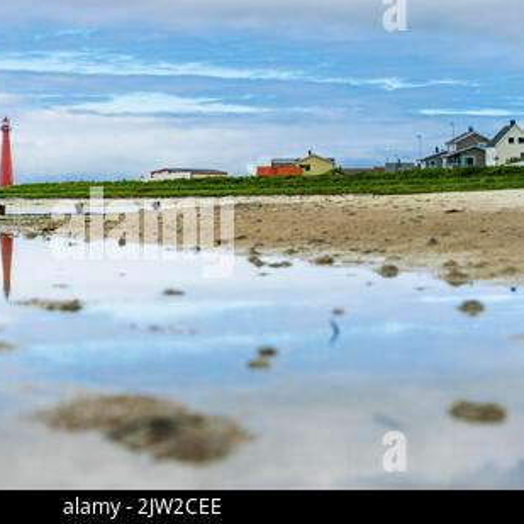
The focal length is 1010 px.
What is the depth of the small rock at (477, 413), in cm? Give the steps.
Opposite edges: (448, 409), (507, 415)
Real size ≈ 35.3 cm
Size in pixels = √((507 − 448)² + (415 − 409)²) = 59 px
Distance from the camera = focal length × real size / size in pixels = 1010 × 35.3 / 59 = 604.3 cm
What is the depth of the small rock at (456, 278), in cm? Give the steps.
Opposite edges: (443, 277), (469, 277)
Real size ≈ 33.3 cm
Size in pixels = 469 − 443 = 26 px
Distance from the camera = focal length × real size / size in pixels = 1010 × 33.3 / 26 = 1293.6 cm
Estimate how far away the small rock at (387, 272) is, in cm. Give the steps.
Opposite edges: (376, 270), (399, 270)
Real size ≈ 32.5 cm
Size in pixels = 399 − 376 = 23 px
Distance from the camera = focal length × real size / size in pixels = 1010 × 32.5 / 23 = 1427.2 cm
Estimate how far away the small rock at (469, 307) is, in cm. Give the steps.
Opposite edges: (457, 308), (485, 308)
Real size ≈ 28.3 cm
Size in pixels = 485 − 457 = 28 px
Distance from the camera = focal length × real size / size in pixels = 1010 × 28.3 / 28 = 1020.8 cm
